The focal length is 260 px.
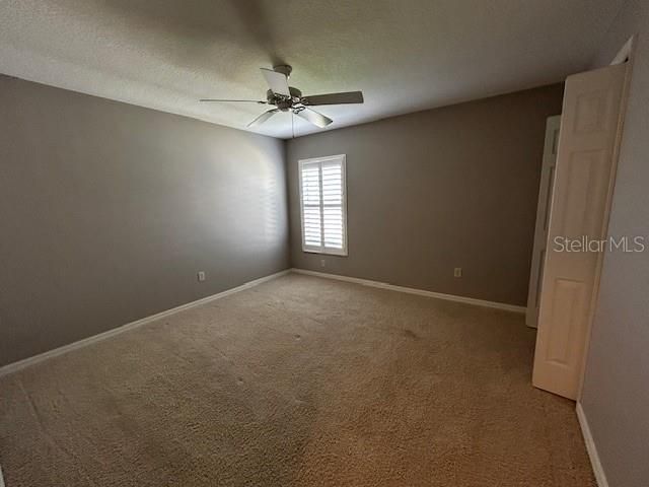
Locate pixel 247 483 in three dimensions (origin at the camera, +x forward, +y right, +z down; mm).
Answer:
(1306, -379, 1189)

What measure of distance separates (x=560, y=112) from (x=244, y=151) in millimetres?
3913

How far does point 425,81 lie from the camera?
254 centimetres

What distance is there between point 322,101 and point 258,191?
8.09 feet

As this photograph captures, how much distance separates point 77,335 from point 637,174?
4324mm

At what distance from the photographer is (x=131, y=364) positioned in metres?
2.33

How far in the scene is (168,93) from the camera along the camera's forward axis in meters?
2.69

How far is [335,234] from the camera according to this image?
447cm

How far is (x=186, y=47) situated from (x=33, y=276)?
2414 millimetres

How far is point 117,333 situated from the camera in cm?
289

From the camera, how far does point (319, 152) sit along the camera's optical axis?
14.4ft

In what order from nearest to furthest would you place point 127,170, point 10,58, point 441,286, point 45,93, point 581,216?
point 581,216
point 10,58
point 45,93
point 127,170
point 441,286

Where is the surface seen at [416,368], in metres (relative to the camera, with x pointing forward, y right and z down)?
(2.15, 0.75, 1.02)

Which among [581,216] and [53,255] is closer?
[581,216]

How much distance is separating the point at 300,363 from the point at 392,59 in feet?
8.59

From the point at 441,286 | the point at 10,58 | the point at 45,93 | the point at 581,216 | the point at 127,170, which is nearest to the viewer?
the point at 581,216

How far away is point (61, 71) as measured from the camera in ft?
7.06

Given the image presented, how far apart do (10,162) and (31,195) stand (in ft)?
0.93

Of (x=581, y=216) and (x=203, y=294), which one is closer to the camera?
(x=581, y=216)

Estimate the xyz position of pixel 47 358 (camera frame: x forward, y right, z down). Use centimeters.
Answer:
(244, -257, 107)

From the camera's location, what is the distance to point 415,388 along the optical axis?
193 centimetres

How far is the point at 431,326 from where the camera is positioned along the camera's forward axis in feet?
9.37

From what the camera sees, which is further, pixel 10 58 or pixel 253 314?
pixel 253 314
